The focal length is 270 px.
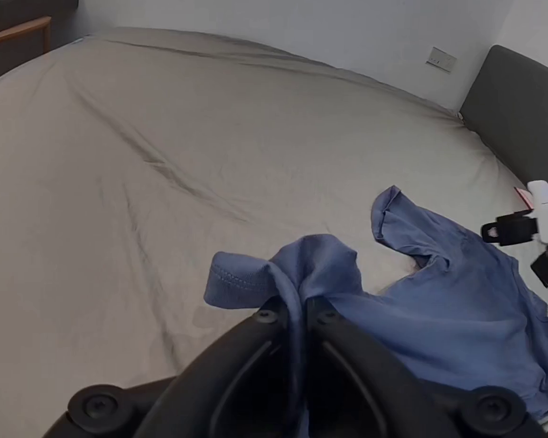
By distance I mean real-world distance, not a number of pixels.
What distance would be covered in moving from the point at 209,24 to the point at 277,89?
2.191ft

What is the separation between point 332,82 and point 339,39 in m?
0.342

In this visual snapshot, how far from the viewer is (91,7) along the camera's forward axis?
0.901 meters

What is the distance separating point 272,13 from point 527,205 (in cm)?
134.5

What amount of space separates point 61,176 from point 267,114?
468mm

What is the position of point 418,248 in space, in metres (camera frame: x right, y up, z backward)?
(0.237, -0.055, -0.405)

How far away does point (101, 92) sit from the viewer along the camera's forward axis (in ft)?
1.734

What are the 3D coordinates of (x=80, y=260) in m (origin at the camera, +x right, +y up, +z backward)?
(-0.232, -0.057, -0.272)

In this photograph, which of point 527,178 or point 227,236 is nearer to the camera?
point 227,236

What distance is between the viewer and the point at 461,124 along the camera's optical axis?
1116 millimetres

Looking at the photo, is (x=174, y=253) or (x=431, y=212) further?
(x=431, y=212)

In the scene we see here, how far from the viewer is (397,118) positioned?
0.852 m

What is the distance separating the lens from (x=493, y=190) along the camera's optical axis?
66.4 centimetres

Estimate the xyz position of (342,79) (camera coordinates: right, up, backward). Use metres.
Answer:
(0.292, 0.599, -1.026)

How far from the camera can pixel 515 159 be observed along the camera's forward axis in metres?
0.844

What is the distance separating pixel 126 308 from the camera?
0.256 metres

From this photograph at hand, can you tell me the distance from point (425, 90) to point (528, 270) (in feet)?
3.806

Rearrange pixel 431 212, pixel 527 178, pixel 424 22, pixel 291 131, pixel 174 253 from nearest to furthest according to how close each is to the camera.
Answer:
pixel 174 253, pixel 431 212, pixel 291 131, pixel 527 178, pixel 424 22

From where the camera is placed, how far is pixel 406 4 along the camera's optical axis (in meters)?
0.883

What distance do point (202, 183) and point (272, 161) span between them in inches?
5.77

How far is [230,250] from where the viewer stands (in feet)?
1.124

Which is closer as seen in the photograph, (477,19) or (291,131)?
(291,131)

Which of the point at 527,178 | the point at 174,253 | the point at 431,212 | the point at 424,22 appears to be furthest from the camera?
the point at 424,22
